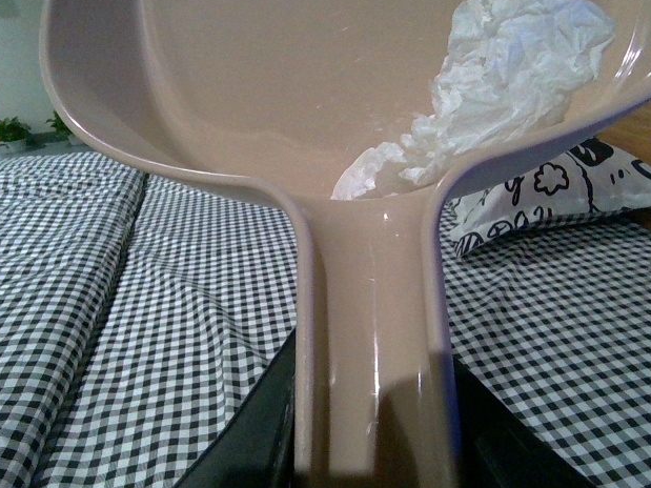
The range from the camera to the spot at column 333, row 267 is 4 in.
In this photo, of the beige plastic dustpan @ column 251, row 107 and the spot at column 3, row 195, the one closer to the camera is the beige plastic dustpan @ column 251, row 107.
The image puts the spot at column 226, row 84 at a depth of 7 in.
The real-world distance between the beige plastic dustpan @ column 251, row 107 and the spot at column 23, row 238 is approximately 33 in.
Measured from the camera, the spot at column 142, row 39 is 8 in away.
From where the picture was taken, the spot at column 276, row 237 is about 37 in away.
